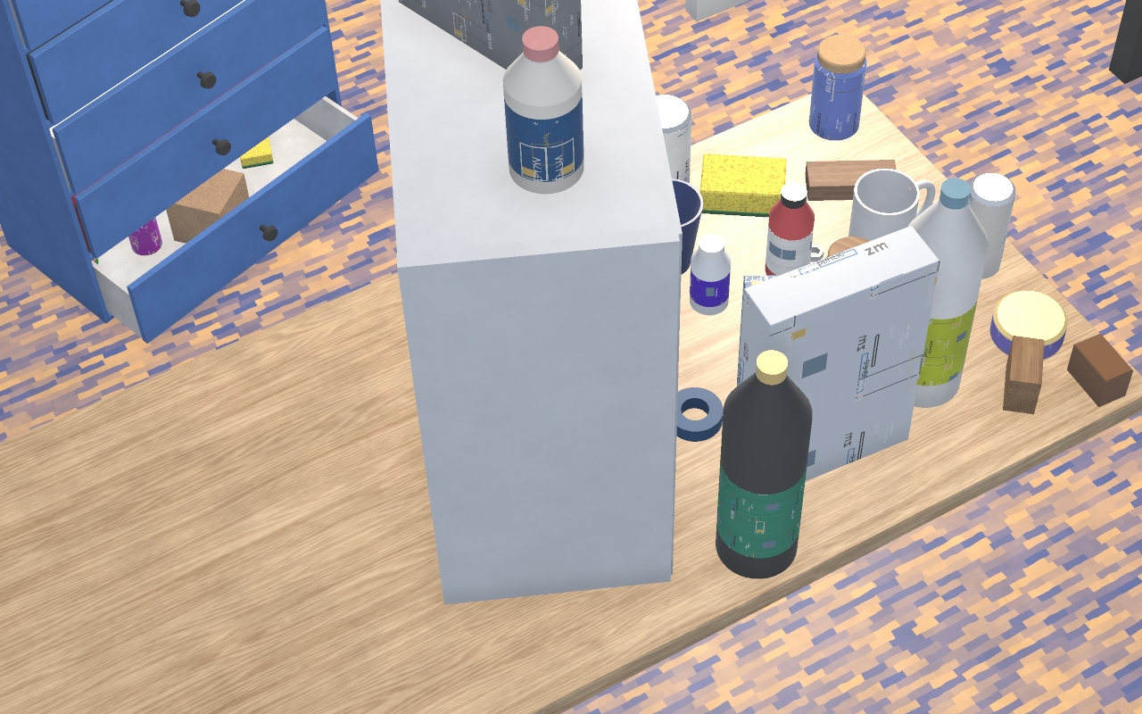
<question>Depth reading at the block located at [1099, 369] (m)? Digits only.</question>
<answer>2.19</answer>
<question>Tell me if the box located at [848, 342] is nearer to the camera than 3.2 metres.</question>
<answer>Yep.</answer>
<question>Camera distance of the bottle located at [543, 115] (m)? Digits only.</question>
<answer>1.64</answer>
